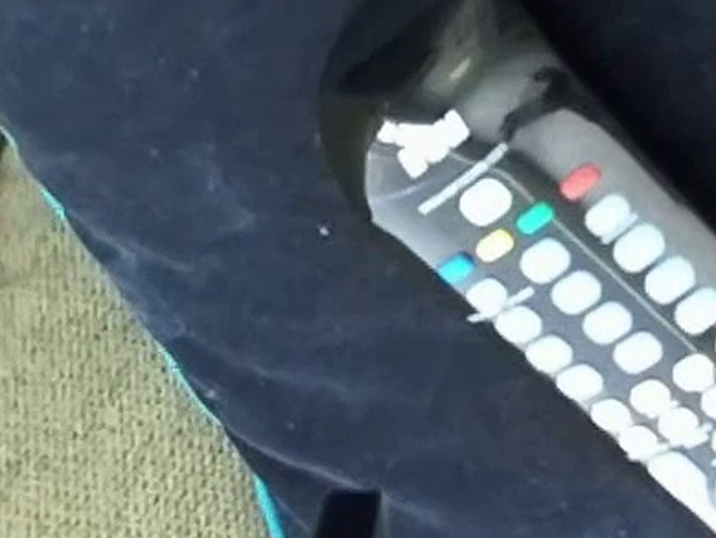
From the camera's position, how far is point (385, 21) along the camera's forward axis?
23.4cm

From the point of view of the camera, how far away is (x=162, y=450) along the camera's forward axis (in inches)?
15.87

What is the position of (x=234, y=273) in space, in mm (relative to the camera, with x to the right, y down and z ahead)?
(-26, 1, 291)

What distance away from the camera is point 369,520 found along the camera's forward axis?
0.15m

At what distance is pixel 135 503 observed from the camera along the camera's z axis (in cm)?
39.6

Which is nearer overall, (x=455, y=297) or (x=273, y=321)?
(x=455, y=297)

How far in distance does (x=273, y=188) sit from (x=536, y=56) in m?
0.07

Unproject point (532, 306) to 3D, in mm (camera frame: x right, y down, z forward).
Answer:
(31, 7, 239)

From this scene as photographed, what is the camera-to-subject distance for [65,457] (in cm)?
40.3

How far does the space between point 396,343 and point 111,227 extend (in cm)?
7.0

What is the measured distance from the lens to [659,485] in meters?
0.28

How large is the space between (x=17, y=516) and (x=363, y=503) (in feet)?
0.88

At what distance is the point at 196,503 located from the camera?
1.302ft

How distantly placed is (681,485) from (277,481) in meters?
0.12

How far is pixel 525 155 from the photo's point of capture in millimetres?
222

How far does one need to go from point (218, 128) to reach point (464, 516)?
10.2cm

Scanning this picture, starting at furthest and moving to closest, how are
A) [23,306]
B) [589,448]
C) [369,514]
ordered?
[23,306] → [589,448] → [369,514]

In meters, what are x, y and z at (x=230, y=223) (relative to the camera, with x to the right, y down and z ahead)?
(-0.025, -0.009, 0.282)

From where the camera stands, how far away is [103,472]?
400mm

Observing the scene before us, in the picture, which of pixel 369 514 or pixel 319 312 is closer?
pixel 369 514

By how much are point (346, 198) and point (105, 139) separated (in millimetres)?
65

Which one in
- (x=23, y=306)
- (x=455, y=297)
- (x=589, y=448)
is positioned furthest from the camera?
(x=23, y=306)
